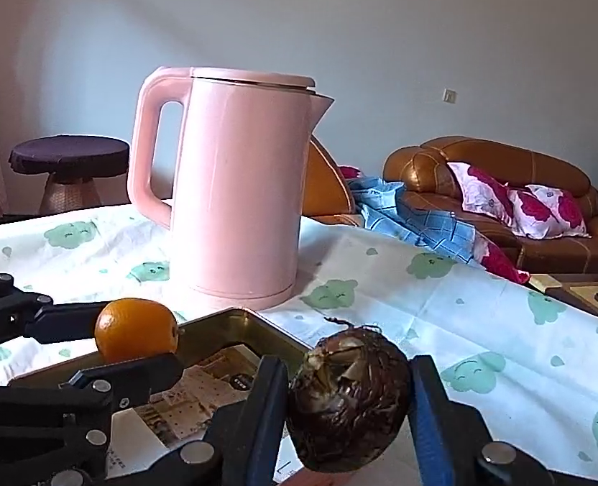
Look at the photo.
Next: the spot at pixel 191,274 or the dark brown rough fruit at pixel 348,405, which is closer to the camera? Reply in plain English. The dark brown rough fruit at pixel 348,405 is in front.
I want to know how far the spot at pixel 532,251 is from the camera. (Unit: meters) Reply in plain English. Roughly 2.20 m.
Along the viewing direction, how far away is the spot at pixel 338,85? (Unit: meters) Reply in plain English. Depth: 2.58 m.
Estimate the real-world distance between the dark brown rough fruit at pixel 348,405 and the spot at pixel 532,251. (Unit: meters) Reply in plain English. About 2.46 m.
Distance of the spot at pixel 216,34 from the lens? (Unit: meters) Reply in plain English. Roughly 2.26 m.
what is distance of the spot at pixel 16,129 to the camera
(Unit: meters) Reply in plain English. I'd say 2.07 m.
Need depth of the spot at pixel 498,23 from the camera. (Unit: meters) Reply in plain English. Around 2.69 m.
